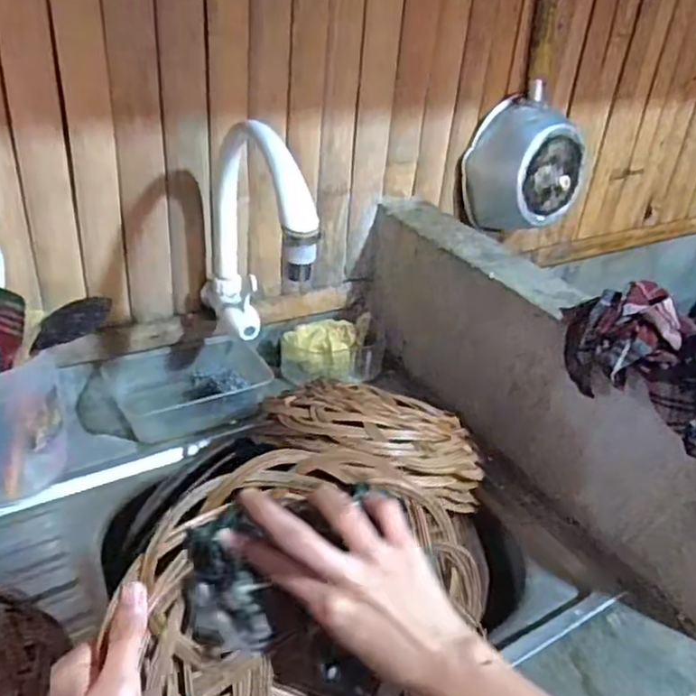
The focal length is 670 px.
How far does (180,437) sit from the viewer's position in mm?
745

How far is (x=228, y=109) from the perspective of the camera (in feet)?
2.358

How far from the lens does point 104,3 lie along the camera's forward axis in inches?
24.50

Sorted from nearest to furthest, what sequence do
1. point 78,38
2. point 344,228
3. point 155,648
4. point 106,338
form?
point 155,648 → point 78,38 → point 106,338 → point 344,228

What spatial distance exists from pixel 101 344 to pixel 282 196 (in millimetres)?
333

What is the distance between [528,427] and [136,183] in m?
0.487

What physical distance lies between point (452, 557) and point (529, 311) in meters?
0.319

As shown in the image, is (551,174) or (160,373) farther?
(551,174)

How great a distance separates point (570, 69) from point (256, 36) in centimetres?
50.2

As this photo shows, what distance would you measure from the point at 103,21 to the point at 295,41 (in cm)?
19.4

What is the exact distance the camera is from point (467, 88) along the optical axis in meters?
0.876

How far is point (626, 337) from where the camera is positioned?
1.891 feet

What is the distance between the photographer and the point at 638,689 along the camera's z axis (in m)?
0.526

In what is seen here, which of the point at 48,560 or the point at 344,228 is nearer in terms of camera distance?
the point at 48,560

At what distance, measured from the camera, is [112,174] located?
69.3 cm

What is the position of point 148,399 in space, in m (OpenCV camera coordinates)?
(-0.225, 0.059, 0.766)

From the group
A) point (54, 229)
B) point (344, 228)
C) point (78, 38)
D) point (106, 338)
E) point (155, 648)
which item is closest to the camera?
point (155, 648)

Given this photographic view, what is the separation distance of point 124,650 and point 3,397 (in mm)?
354

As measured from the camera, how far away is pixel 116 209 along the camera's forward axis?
712 millimetres

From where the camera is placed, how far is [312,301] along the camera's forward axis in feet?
2.866

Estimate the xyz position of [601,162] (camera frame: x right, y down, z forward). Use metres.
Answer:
(0.422, -0.309, 1.095)

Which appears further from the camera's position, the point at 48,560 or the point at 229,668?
the point at 48,560

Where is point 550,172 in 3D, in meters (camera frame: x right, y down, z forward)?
(0.275, -0.237, 0.896)
